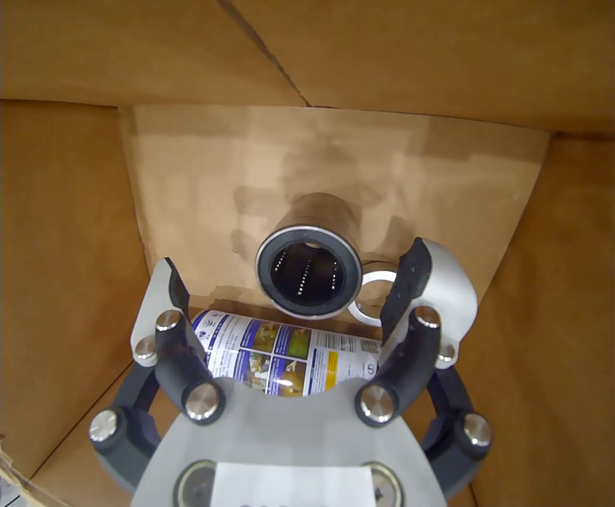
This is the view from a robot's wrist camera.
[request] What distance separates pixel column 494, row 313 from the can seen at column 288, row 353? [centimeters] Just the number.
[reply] 14.6
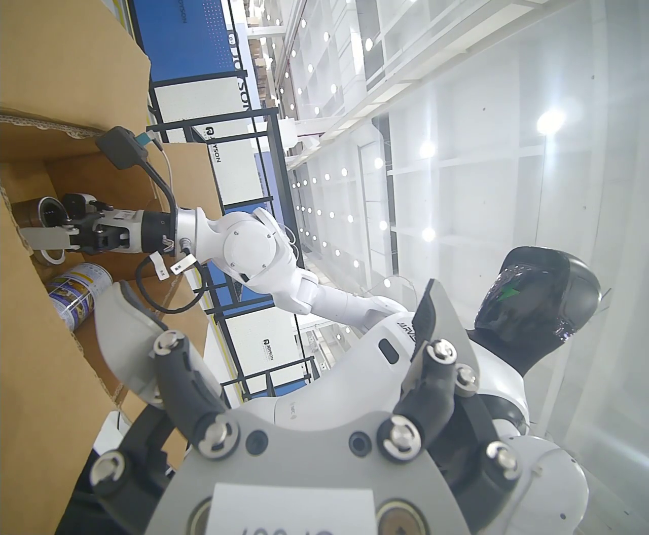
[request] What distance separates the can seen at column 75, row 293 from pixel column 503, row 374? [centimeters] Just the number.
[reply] 65.4
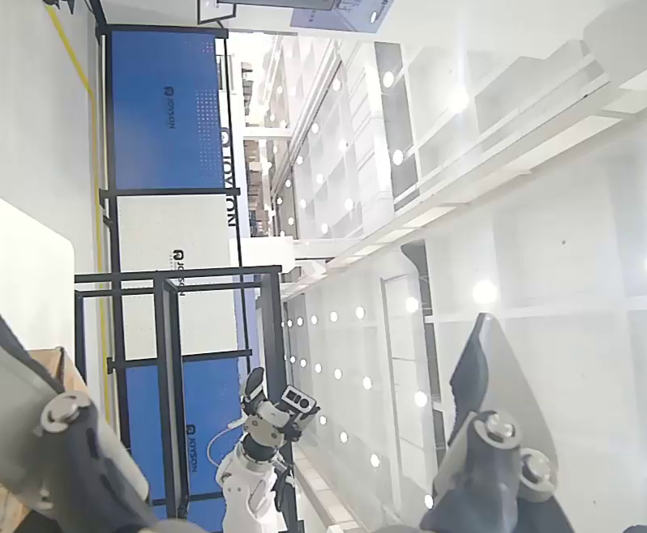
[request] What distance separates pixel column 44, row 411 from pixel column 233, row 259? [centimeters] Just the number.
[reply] 326.8
